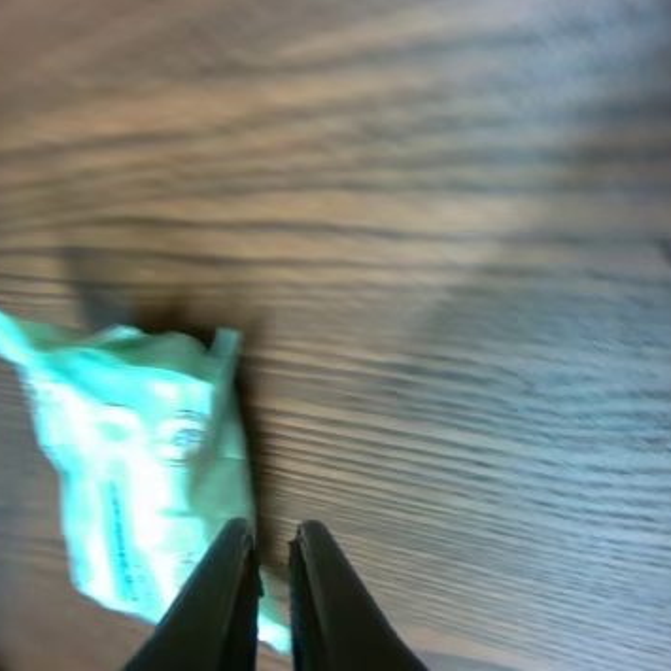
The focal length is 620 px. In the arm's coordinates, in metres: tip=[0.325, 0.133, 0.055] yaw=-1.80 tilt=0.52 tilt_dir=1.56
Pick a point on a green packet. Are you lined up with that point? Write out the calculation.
Green packet: at (131, 395)
Going straight down, the gripper lands at: (404, 358)
Gap right in the image ≈ -0.056 m
Gap up in the image ≈ -0.012 m
Image right, in the arm's axes = (cos(yaw), sin(yaw)) = (cos(-1.80), sin(-1.80)) = (-0.227, -0.974)
Image up, in the arm's axes = (-sin(yaw), cos(yaw)) = (0.974, -0.227)
Move = gap right * image right + gap up * image up = -0.056 * (-0.227, -0.974) + (-0.012) * (0.974, -0.227) = (0.001, 0.057) m
Goal = tip + move = (0.325, 0.133) + (0.001, 0.057) = (0.326, 0.190) m
Length of the move = sqrt(0.001^2 + 0.057^2) = 0.057 m
Lined up (within 0.02 m)? 0.057 >= 0.02, so no
